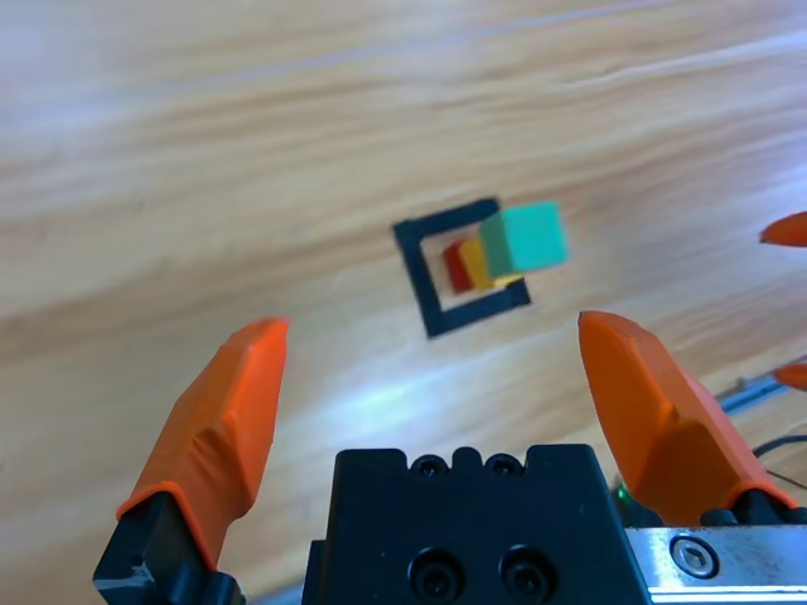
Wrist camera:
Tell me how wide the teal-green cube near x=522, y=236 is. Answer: ~5.7 cm
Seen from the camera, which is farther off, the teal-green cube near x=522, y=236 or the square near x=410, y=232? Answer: The square
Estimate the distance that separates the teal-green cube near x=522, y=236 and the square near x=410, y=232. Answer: ~10.9 cm
